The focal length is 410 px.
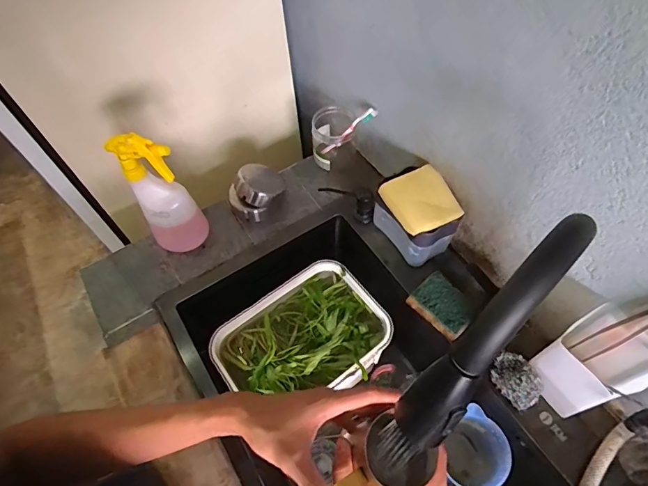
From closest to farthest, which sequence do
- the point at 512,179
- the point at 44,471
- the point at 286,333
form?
the point at 44,471, the point at 512,179, the point at 286,333

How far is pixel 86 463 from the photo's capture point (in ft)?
1.327

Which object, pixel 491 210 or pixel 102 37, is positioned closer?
pixel 491 210

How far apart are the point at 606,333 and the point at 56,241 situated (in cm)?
210.2

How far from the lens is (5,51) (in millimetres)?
973

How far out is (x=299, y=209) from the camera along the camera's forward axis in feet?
2.677

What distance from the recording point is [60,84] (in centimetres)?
104.6

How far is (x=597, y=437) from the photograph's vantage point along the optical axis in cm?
57.8

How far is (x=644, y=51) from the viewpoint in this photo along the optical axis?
351 millimetres

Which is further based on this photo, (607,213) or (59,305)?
(59,305)

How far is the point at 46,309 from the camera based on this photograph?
1657 mm

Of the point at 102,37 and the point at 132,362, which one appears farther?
the point at 102,37

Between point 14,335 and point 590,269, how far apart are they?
1902 mm

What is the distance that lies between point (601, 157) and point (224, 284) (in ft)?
2.015

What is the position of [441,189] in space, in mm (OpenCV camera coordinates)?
(190, -87, 666)

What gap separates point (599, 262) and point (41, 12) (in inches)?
44.06

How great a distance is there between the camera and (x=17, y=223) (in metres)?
1.897

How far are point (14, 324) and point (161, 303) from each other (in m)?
1.288

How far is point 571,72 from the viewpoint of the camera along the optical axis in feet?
1.357

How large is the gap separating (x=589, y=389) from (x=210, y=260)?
0.614 metres

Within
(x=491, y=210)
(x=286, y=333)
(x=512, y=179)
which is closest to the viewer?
(x=512, y=179)

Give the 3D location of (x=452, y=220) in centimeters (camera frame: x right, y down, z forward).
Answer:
(20.3, -3.6, 64.9)

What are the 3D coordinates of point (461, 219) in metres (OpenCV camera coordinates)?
(0.225, -0.038, 0.674)
